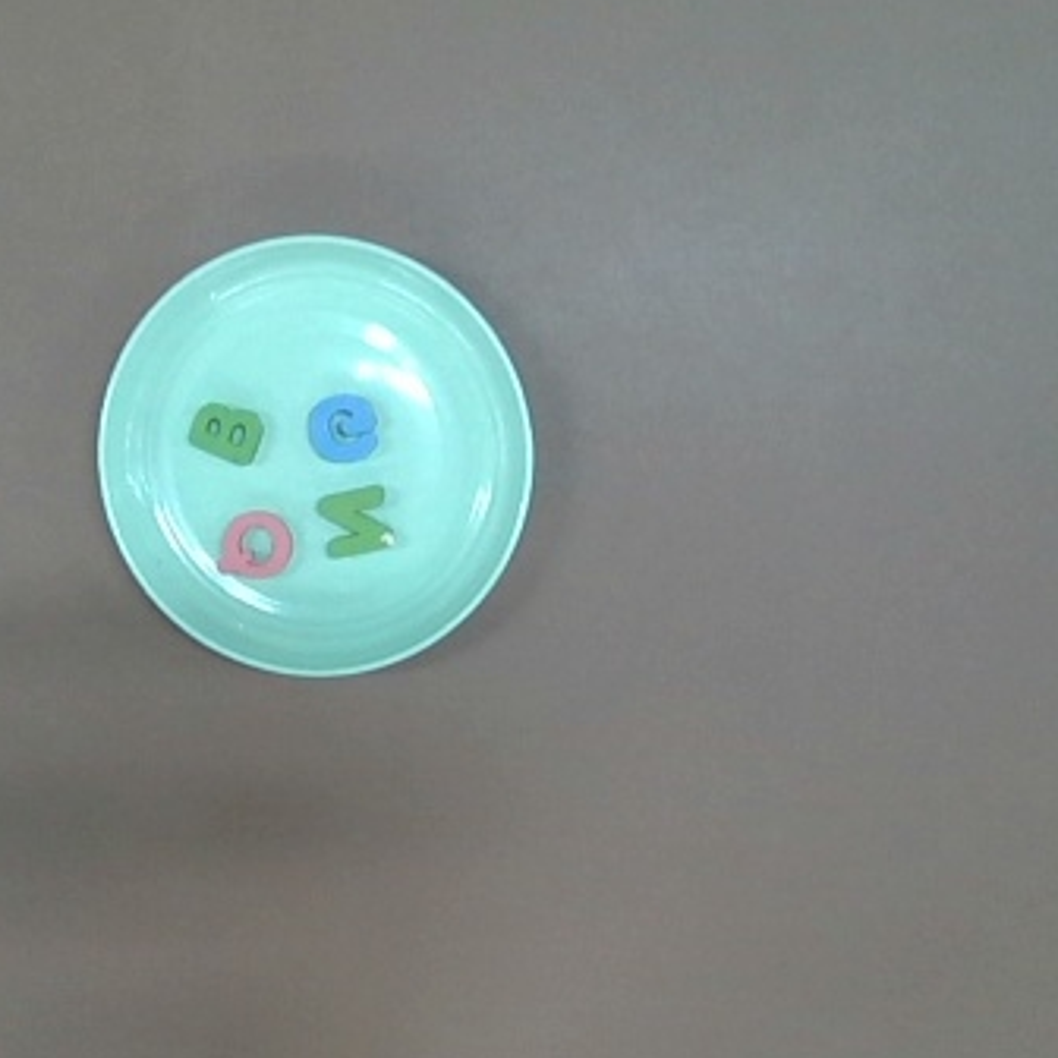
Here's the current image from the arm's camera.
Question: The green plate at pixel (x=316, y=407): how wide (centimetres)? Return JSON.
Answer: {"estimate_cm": 19.7}

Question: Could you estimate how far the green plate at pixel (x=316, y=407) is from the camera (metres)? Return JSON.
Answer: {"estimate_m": 0.570}

